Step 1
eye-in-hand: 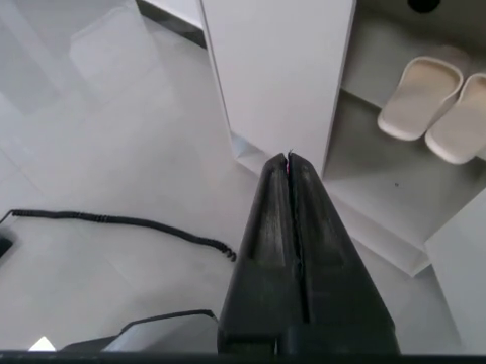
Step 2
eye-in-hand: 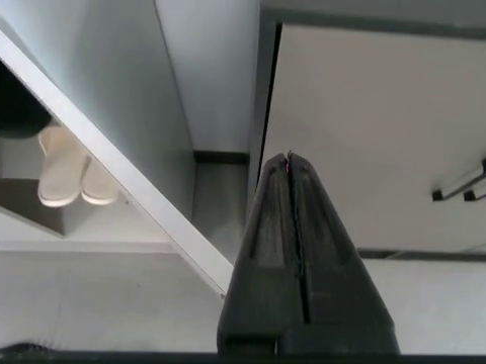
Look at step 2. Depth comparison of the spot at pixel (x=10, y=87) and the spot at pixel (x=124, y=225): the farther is the spot at pixel (x=124, y=225).
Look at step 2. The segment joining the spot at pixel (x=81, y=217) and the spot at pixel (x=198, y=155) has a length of 41.1 centimetres.
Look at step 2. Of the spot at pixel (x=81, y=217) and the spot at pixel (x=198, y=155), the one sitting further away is the spot at pixel (x=198, y=155).
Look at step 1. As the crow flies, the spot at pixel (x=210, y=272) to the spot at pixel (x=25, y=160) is 74.4 centimetres.
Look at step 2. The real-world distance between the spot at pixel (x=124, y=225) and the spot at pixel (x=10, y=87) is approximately 53.3 centimetres.
